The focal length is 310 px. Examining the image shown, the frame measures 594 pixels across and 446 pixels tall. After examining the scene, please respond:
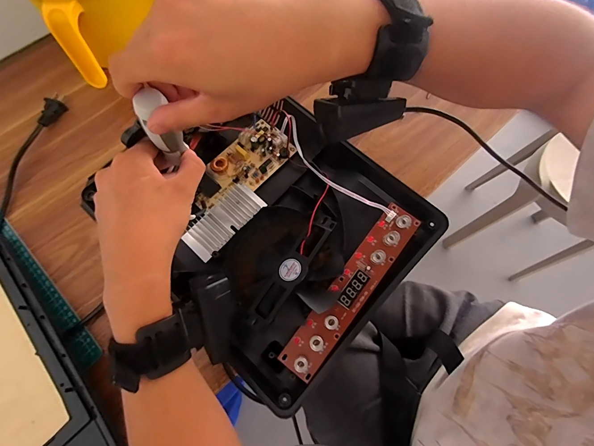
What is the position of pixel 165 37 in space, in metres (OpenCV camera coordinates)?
(-0.068, -0.097, 0.164)

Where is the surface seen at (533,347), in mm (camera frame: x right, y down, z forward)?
(200, 105, 265)

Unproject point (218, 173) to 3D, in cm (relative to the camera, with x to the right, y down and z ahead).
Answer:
(-10.3, -6.4, 40.8)

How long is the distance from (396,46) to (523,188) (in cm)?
80.5

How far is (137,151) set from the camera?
250 millimetres

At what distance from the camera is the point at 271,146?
411 millimetres

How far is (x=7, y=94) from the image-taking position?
482 millimetres

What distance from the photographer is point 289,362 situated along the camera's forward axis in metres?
0.32

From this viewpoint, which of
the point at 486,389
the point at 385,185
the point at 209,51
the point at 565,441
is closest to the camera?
the point at 209,51

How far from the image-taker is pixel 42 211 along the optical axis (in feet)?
1.36

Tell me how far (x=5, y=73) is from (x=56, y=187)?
24.1cm

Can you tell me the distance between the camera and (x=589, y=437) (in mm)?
189

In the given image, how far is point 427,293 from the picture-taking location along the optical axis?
1.698 ft

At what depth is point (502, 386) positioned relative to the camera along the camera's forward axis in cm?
28.9

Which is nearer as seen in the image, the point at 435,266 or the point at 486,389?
the point at 486,389

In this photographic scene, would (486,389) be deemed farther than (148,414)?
Yes

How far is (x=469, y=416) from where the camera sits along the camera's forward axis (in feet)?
0.99

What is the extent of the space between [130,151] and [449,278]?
3.894 feet

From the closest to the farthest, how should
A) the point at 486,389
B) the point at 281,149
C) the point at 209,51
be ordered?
the point at 209,51 < the point at 486,389 < the point at 281,149

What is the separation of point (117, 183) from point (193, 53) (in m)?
0.12

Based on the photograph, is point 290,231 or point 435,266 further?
point 435,266

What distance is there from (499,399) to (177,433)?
0.911ft

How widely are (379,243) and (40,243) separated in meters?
0.42
